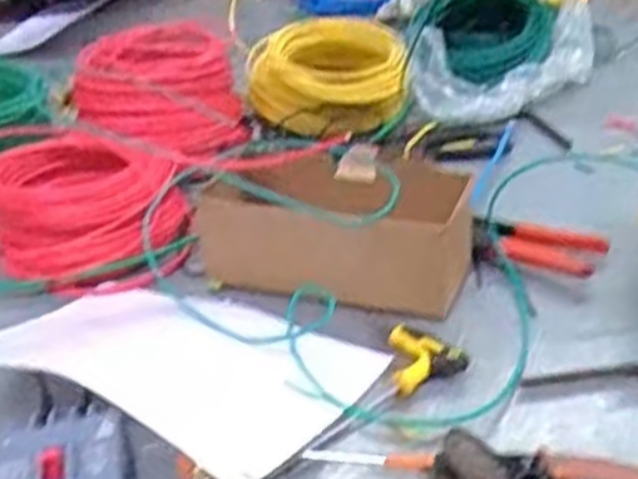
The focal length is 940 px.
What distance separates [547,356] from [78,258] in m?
0.422

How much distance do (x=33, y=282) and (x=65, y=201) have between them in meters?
0.083

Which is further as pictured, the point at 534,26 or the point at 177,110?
the point at 534,26

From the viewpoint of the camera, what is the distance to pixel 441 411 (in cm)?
67.9

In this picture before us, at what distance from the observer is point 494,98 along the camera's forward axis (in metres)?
1.077

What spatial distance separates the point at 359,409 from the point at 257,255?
0.187 metres

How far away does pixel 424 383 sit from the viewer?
2.295 feet

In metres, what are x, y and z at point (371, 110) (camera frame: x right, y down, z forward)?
(0.059, -0.144, 1.050)

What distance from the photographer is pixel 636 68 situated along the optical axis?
120.7cm

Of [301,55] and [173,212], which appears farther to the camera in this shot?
[301,55]

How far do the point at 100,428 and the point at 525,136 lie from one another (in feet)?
2.049

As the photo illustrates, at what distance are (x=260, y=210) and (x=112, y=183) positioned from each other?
0.560 feet

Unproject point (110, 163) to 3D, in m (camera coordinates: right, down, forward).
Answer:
(-0.199, -0.073, 0.912)

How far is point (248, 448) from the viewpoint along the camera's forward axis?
24.61 inches

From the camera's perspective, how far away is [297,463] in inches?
25.18

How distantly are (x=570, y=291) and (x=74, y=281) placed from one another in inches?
17.34

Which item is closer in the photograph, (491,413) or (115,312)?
(491,413)

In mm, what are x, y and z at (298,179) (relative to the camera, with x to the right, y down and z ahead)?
(-18, -54, 849)

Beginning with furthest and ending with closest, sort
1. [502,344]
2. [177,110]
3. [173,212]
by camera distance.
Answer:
1. [177,110]
2. [173,212]
3. [502,344]

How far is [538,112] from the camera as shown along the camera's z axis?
1.068m

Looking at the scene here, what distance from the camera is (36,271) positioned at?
2.804ft

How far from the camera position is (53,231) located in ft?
2.846

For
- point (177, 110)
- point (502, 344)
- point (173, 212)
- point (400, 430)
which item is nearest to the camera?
point (400, 430)
